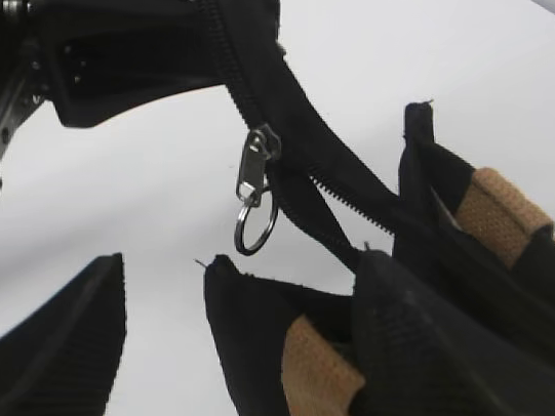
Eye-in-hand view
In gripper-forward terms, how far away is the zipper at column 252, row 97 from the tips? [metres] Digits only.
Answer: 0.052
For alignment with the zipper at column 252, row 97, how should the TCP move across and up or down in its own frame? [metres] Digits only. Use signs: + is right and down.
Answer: 0.005, -0.036
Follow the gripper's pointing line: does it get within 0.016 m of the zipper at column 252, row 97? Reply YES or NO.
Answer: NO
